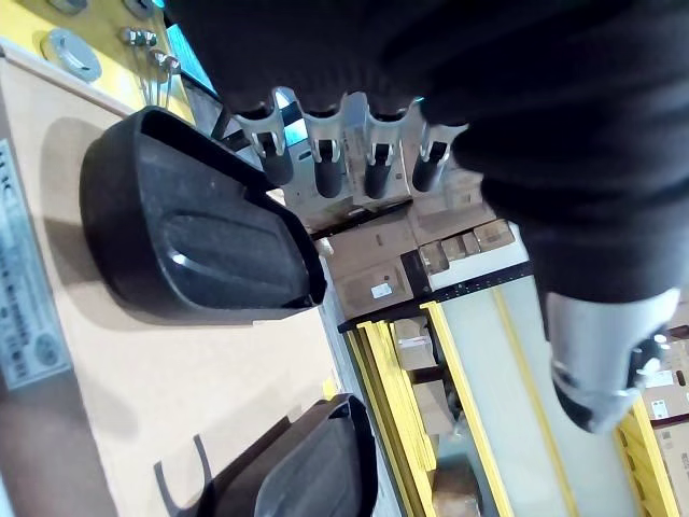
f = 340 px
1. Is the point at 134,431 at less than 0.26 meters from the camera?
yes
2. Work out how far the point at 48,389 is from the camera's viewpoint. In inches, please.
approx. 6.8 inches
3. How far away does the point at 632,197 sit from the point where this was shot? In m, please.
approx. 0.064 meters
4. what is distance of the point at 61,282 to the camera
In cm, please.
approx. 17.5 centimeters
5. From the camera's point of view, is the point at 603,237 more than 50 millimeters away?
yes
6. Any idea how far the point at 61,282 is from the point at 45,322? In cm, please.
approx. 2.1 centimeters
